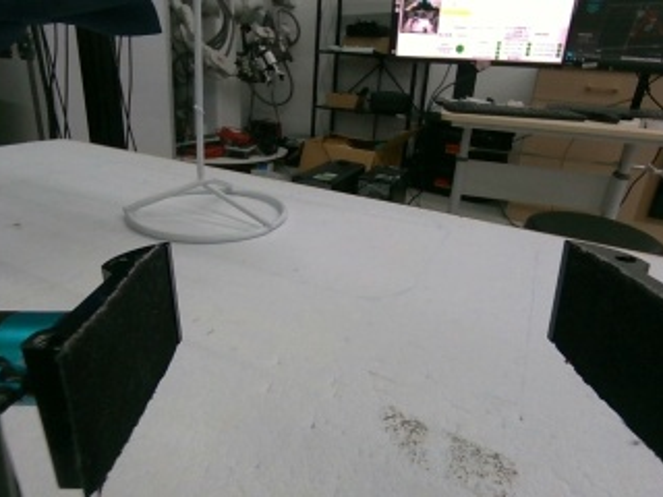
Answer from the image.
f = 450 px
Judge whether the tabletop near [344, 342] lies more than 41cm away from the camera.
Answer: nope
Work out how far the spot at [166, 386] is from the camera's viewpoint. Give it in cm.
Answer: about 18.9cm
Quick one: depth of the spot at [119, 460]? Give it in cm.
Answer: about 15.4cm
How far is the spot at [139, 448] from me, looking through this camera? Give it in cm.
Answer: about 15.9cm
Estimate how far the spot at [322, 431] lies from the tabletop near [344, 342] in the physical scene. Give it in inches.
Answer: about 2.4in
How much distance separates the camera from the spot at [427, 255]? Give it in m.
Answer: about 0.341m
